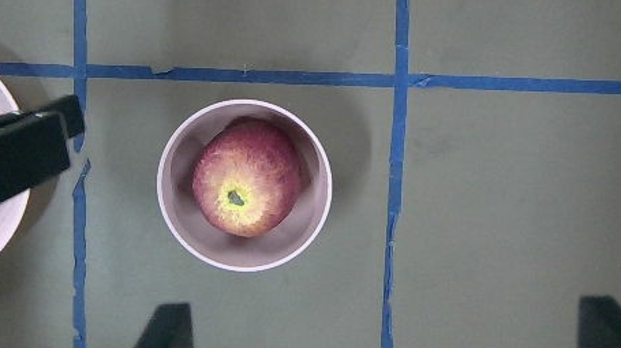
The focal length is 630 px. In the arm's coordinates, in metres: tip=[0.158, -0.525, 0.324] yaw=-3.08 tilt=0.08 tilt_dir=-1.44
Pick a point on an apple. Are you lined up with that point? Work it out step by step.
Apple: pixel (247, 169)
Going straight down, the gripper lands at: (357, 153)
Error right in the image ≈ -0.074 m
Error up in the image ≈ 0.000 m
Image right, in the arm's axes = (cos(yaw), sin(yaw)) = (cos(-3.08), sin(-3.08)) = (-0.998, -0.062)
Image up, in the arm's axes = (-sin(yaw), cos(yaw)) = (0.062, -0.998)
Move = error right * image right + error up * image up = -0.074 * (-0.998, -0.062) + 0.000 * (0.062, -0.998) = (0.074, 0.005) m
Goal = tip + move = (0.158, -0.525) + (0.074, 0.005) = (0.232, -0.520) m
Distance to move = sqrt(0.074^2 + 0.005^2) = 0.074 m
Lined up (within 0.02 m)? 0.074 >= 0.02, so no
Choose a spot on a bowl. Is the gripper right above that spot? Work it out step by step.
Bowl: pixel (220, 249)
Going straight down, the gripper lands at: (357, 153)
Error right in the image ≈ -0.099 m
Error up in the image ≈ -0.060 m
Image right, in the arm's axes = (cos(yaw), sin(yaw)) = (cos(-3.08), sin(-3.08)) = (-0.998, -0.062)
Image up, in the arm's axes = (-sin(yaw), cos(yaw)) = (0.062, -0.998)
Move = error right * image right + error up * image up = -0.099 * (-0.998, -0.062) + (-0.060) * (0.062, -0.998) = (0.095, 0.066) m
Goal = tip + move = (0.158, -0.525) + (0.095, 0.066) = (0.253, -0.459) m
Distance to move = sqrt(0.095^2 + 0.066^2) = 0.116 m
Lined up (within 0.02 m)? 0.116 >= 0.02, so no
